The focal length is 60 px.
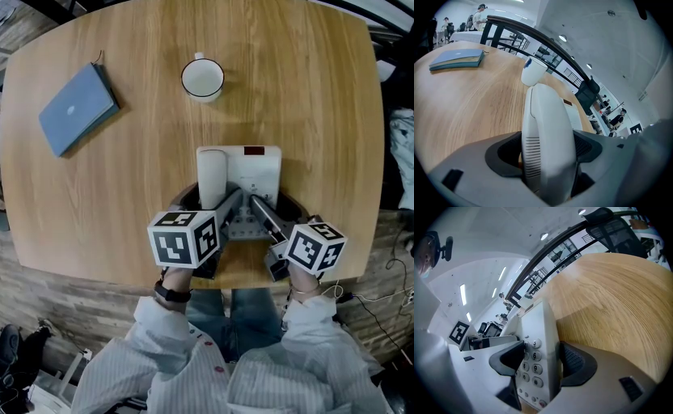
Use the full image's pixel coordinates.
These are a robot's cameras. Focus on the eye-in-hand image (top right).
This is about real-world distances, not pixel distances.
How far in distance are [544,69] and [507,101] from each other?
0.477 feet

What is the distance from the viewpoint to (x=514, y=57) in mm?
333

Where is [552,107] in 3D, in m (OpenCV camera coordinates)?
(0.012, 0.008, 0.090)

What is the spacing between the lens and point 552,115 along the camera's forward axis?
8.3 centimetres

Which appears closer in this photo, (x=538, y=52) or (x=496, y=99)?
(x=496, y=99)

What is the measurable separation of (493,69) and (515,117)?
0.655ft

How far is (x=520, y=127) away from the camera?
12.0 centimetres

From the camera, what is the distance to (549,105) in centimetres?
9.1

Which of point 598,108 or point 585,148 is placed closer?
point 585,148

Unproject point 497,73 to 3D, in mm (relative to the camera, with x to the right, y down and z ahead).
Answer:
(-164, -102, 174)

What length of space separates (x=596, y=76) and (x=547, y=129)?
6439 millimetres

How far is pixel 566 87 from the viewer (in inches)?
22.97

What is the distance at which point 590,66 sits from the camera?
3894 mm

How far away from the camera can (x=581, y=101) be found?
87.1cm

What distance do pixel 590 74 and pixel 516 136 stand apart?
681.8cm

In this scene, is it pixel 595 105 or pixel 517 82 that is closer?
pixel 517 82

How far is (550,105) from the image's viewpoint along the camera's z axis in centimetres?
9.2
